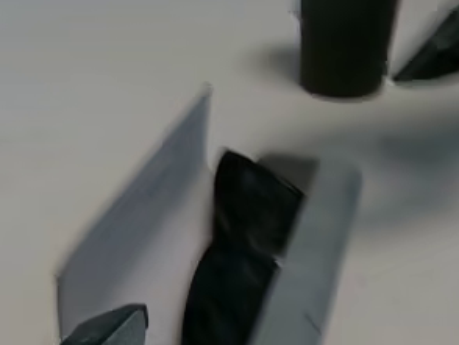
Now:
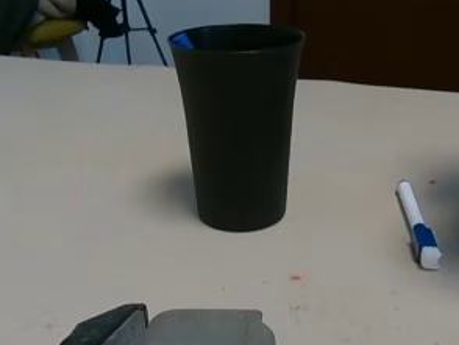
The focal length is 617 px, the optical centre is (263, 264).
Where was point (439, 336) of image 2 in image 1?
out of view
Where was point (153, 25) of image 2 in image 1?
out of view
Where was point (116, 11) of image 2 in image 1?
out of view
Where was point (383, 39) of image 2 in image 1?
out of view
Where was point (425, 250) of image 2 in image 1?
out of view
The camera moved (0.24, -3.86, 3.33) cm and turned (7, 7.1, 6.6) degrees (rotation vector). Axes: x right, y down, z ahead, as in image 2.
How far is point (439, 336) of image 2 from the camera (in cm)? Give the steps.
Match in image 1: out of view, so can't triangulate
Depth: about 29.8 cm
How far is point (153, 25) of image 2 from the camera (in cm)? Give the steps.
Match in image 1: out of view, so can't triangulate
Depth: about 233.7 cm
